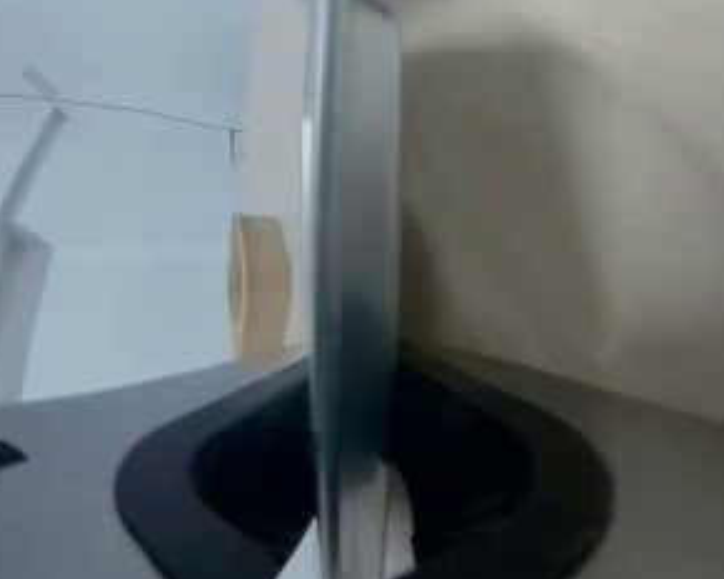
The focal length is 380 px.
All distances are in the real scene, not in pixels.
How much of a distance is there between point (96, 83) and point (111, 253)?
756mm

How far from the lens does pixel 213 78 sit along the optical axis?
4.502 ft

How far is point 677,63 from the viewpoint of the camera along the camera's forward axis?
0.05 m

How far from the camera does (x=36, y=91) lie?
1.15m

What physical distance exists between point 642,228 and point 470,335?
7.6 centimetres

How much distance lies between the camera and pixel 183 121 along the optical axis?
1.48 meters

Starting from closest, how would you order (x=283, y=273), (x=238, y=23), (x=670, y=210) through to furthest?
(x=670, y=210) → (x=283, y=273) → (x=238, y=23)

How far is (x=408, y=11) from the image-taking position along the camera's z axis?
137 millimetres

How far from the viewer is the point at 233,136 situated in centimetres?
153.3

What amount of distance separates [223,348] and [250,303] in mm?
870

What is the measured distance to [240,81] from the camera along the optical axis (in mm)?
1419

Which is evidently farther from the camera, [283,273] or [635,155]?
[283,273]

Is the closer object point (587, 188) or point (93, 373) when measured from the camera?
point (587, 188)

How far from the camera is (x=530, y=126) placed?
0.315ft

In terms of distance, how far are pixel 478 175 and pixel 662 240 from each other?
65 millimetres

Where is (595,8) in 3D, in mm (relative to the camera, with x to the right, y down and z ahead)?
(59, -65, 66)

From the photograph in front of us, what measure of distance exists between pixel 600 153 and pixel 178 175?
1.52m

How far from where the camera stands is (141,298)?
113.7cm

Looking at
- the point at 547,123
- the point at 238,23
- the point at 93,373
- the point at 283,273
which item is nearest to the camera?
the point at 547,123

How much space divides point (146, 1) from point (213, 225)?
36.17 inches

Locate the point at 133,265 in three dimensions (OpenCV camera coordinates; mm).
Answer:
(-763, -42, 1184)

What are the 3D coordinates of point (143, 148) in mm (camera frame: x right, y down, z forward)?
(-888, -512, 1320)

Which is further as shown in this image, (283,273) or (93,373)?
(93,373)
